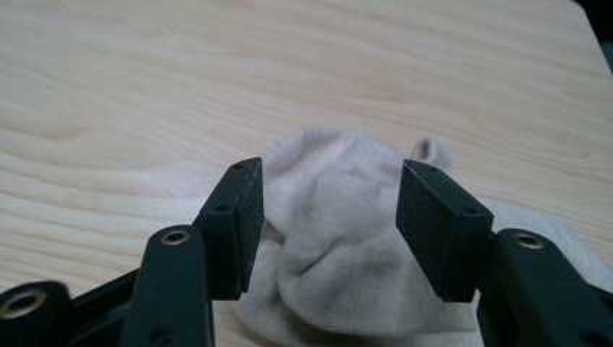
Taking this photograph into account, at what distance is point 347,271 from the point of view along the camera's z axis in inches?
4.46

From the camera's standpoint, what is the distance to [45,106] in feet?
0.579

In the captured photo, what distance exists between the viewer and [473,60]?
0.807 feet

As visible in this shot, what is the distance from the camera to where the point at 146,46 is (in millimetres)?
214

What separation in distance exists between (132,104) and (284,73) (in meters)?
0.096

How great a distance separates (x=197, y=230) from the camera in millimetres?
70

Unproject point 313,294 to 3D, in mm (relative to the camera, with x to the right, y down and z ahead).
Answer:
(2, 43, 111)

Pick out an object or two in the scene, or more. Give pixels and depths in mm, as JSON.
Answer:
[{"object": "sock", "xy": [340, 245], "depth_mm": 117}]

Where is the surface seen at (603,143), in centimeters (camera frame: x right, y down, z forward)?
(19.8, -2.0, 20.8)

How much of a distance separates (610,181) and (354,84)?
167 millimetres

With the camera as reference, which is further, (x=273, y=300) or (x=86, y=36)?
(x=86, y=36)

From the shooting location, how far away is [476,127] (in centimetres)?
20.3

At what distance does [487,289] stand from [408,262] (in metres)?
0.034

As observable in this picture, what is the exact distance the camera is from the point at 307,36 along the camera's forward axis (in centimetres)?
24.0

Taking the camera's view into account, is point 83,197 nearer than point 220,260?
No

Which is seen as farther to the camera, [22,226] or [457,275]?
[22,226]

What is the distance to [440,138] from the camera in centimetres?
19.5

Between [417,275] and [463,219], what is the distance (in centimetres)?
4.0
